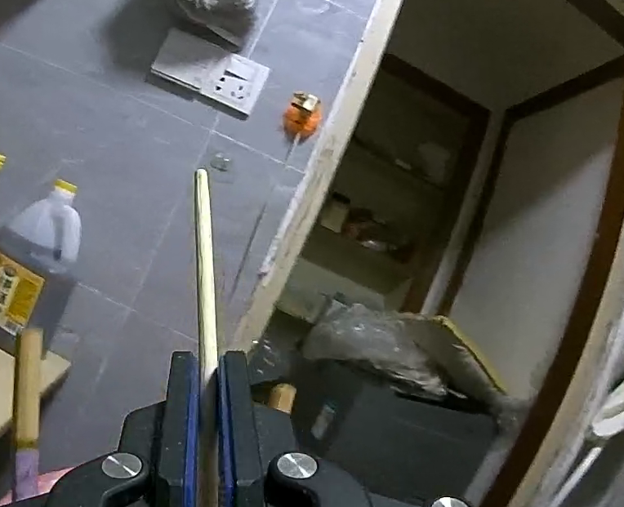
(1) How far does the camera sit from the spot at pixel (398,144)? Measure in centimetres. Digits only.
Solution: 221.8
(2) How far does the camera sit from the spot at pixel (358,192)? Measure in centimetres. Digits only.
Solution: 218.9
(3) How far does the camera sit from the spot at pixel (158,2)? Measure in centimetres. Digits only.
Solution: 72.2
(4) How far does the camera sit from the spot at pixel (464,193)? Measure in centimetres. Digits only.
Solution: 216.1
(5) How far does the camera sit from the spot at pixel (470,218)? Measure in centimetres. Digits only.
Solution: 212.1
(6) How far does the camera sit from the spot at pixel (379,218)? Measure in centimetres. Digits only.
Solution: 220.7
